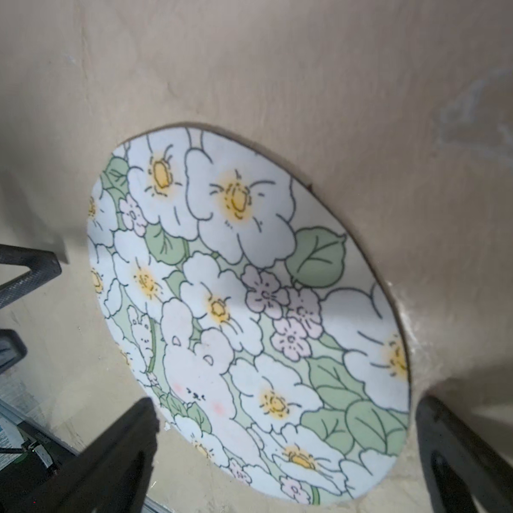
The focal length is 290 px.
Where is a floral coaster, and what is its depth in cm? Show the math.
Location: (246, 307)
Opposite edges: (123, 144), (374, 485)
Span in the image = sqrt((374 - 123)^2 + (485 - 144)^2) = 423 px
Actual span ≈ 16.5 cm
Distance from the camera = focal length * actual span / span in the image = 290 * 16.5 / 423 = 11.3 cm
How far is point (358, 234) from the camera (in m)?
0.084
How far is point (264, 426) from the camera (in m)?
0.139
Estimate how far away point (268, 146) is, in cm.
8.7
